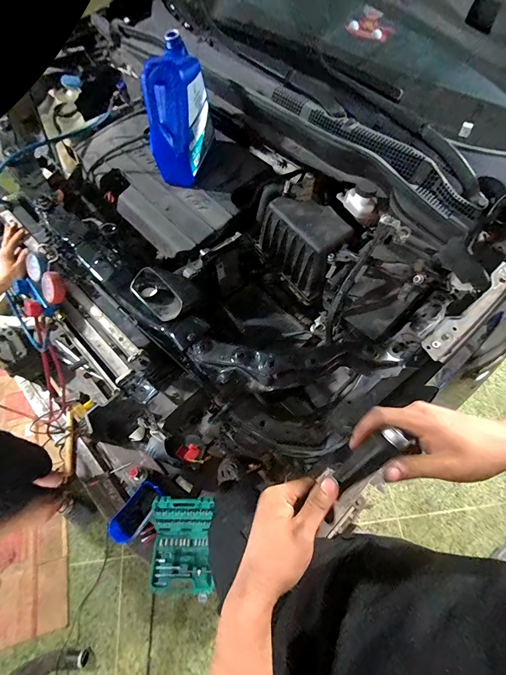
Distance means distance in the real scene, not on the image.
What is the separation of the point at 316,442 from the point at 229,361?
330mm

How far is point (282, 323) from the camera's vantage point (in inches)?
34.51

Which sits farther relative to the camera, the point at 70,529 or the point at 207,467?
the point at 70,529

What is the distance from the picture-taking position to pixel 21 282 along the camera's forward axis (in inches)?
30.39

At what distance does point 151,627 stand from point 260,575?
166.4 cm

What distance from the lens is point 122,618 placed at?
144.7 centimetres

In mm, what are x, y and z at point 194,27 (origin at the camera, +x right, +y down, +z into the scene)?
(-179, -951, 944)

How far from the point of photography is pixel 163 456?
131.5cm

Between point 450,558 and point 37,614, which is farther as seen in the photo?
point 37,614

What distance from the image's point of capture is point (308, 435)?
0.766m

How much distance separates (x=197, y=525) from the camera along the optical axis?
3.977ft

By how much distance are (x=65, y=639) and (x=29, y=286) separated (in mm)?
1645

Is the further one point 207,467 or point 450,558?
point 207,467

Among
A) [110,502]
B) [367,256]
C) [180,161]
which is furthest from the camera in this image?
[110,502]

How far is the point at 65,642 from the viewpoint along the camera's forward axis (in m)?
1.389

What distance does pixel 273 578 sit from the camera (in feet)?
0.959

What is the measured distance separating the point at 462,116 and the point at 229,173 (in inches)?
23.15

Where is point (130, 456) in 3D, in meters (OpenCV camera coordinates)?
(-0.549, 0.532, 1.375)

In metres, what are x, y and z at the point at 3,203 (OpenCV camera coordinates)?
(-0.726, -0.389, 0.892)

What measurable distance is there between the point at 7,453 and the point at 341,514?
4.588 ft

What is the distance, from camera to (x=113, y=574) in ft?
5.065

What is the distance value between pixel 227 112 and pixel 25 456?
152.8cm

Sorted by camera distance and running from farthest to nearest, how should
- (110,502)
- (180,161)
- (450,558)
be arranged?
1. (110,502)
2. (180,161)
3. (450,558)
